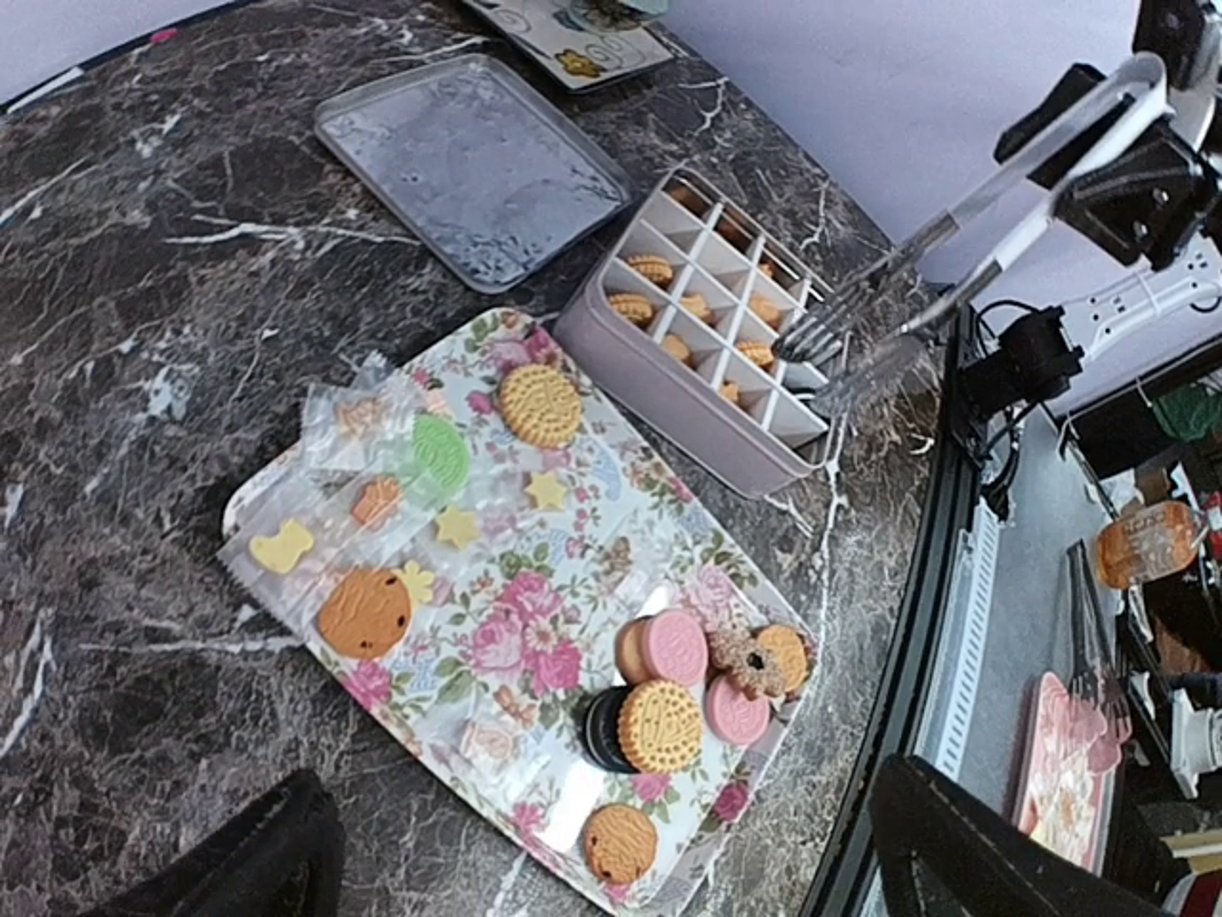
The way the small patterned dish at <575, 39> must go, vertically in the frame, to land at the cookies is down.
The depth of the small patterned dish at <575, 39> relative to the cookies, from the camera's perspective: farther.
